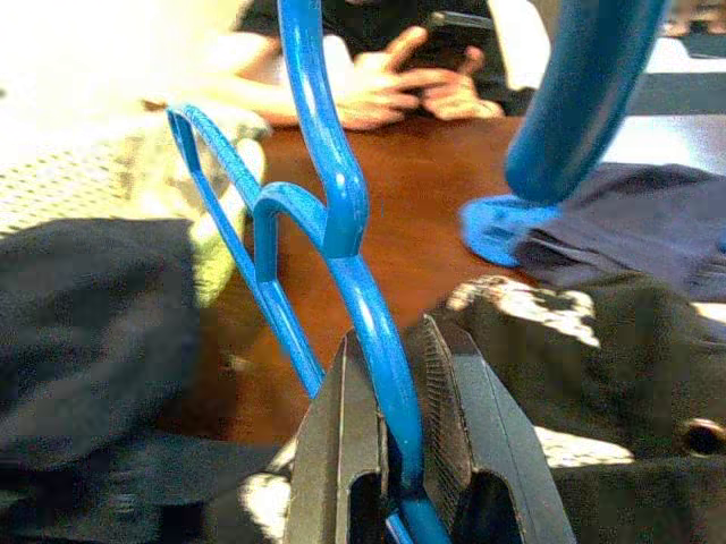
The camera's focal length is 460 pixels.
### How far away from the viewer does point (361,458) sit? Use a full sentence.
The camera is separated from point (361,458) by 6.7cm.

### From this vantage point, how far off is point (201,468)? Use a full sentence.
In this image, the depth of point (201,468) is roughly 23.7cm.

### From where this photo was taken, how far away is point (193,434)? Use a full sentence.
The z-distance from the camera to point (193,434) is 28.1cm.

